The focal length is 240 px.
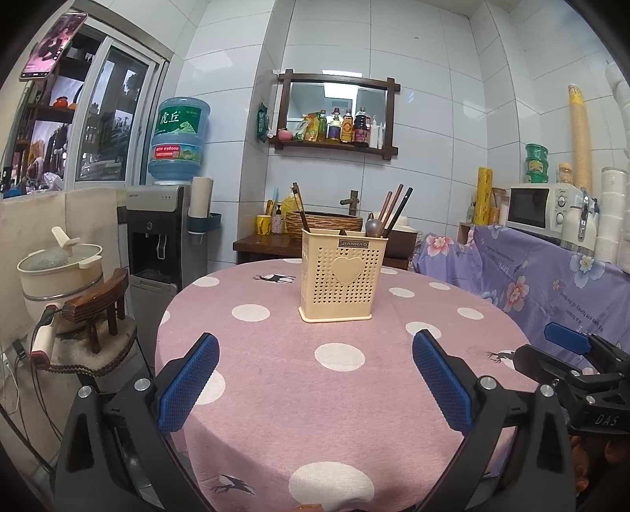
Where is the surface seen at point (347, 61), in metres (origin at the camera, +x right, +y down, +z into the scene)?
(0.214, -1.352, 1.174)

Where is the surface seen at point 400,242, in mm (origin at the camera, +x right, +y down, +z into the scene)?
(358, -94, 976)

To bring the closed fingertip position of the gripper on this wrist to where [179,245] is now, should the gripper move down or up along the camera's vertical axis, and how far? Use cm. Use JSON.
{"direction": "up", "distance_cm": 11.2}

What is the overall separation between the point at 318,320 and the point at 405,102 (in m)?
1.513

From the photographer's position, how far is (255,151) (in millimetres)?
1162

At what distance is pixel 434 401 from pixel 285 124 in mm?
1532

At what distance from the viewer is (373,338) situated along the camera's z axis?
1.224 feet

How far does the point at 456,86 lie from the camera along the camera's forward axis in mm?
1133

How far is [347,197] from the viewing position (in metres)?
1.415

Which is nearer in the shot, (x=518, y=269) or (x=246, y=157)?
(x=518, y=269)

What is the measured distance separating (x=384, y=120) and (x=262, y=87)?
2.486 ft

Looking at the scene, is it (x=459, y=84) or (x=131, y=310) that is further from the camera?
(x=459, y=84)

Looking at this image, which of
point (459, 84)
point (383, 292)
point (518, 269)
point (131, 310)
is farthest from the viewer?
point (459, 84)

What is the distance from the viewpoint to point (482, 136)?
3.974ft

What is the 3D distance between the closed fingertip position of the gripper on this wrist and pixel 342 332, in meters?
0.273

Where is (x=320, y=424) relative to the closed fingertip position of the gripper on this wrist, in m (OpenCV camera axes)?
(0.005, 0.124, 0.071)

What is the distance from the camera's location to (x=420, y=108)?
1.222 metres

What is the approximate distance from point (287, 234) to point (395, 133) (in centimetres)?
91.9

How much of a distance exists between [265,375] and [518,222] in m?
1.306

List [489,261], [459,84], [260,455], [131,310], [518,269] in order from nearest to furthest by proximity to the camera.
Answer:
[260,455], [518,269], [131,310], [489,261], [459,84]

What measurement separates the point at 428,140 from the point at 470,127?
380 millimetres

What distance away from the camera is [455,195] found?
1.348 meters

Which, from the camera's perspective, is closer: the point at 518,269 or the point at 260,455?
the point at 260,455

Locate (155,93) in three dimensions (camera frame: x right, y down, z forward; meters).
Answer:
(-0.826, -0.880, 0.796)

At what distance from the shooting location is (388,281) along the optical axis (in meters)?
0.679

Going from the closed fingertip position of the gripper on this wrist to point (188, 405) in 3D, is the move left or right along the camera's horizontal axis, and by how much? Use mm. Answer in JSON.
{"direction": "left", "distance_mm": 49}

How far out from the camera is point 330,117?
124.6 centimetres
